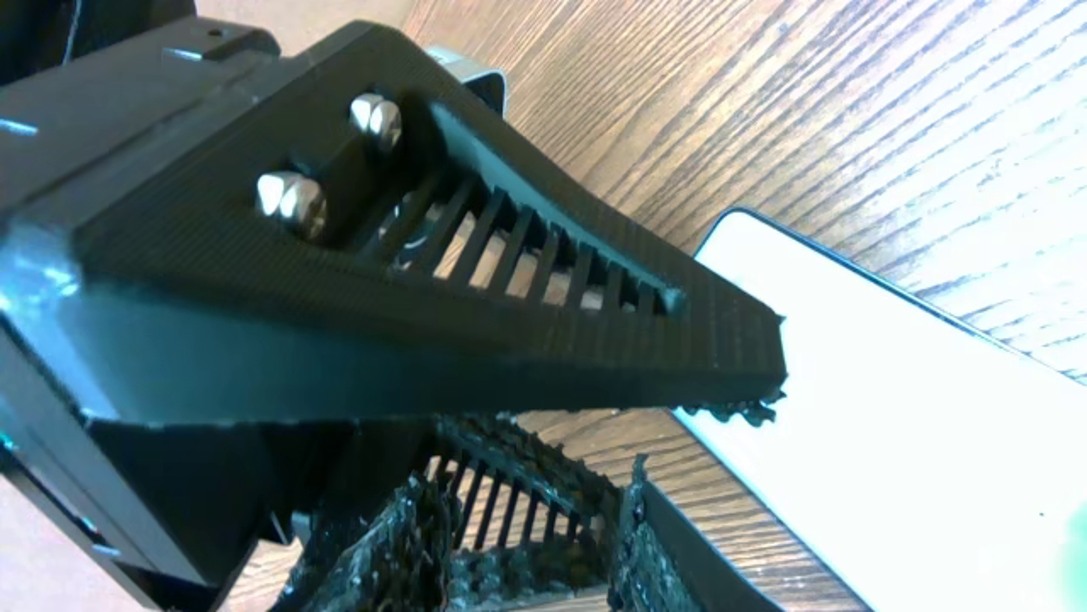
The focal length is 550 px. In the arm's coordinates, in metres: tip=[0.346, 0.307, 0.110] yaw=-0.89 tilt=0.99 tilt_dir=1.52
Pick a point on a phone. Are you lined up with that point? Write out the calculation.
Phone: pixel (914, 466)
Going straight down, the gripper lands at: (824, 456)
Error right in the image ≈ 0.024 m
Error up in the image ≈ 0.000 m
Image right, in the arm's axes = (cos(yaw), sin(yaw)) = (cos(-0.89), sin(-0.89)) = (0.629, -0.777)
Image up, in the arm's axes = (-sin(yaw), cos(yaw)) = (0.777, 0.629)
Move = error right × image right + error up × image up = 0.024 × (0.629, -0.777) + 0.000 × (0.777, 0.629) = (0.015, -0.019) m
Goal = tip + move = (0.346, 0.307) + (0.015, -0.019) = (0.361, 0.288) m
Length of the move = √(0.015² + (-0.019)²) = 0.024 m
Lined up (within 0.02 m)? 0.024 ≥ 0.02, so no
